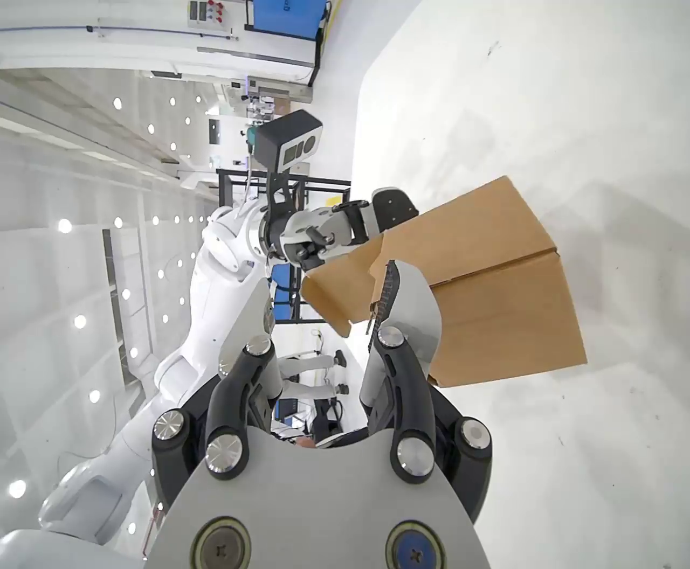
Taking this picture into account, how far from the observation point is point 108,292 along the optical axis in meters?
4.629

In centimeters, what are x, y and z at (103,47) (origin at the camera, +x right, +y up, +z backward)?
(-231.1, 256.0, -256.7)

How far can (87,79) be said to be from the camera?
3472mm

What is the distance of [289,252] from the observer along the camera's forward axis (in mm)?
278

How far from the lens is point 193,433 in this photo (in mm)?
74

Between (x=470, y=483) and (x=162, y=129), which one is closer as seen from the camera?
(x=470, y=483)

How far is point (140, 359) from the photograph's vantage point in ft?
17.441

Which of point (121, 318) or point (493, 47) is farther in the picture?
point (121, 318)

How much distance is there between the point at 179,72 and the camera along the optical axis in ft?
10.404

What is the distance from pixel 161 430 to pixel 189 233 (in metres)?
7.047

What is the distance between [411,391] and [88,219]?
5.745 meters

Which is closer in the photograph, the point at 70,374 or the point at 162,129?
the point at 70,374

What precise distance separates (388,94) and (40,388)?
17.649ft

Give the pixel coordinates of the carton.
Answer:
[485, 291]

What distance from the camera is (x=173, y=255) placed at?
19.351 feet

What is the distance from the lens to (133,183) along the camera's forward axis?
16.559 ft

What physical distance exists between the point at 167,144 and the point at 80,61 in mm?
2587

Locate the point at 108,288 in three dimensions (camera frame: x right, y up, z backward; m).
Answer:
(-3.745, -0.098, -4.607)
